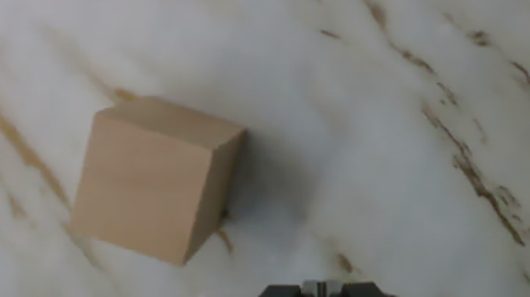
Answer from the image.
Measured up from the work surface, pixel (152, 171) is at 0.056 m.
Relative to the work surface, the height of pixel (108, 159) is 0.056 m.
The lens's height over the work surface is 0.333 m.
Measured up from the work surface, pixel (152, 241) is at 0.056 m.
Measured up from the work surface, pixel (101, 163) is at 0.056 m.
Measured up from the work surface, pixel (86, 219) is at 0.056 m.
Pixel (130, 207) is 0.056 m above the work surface.
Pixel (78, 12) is 0.000 m above the work surface.
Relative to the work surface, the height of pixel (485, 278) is 0.000 m.
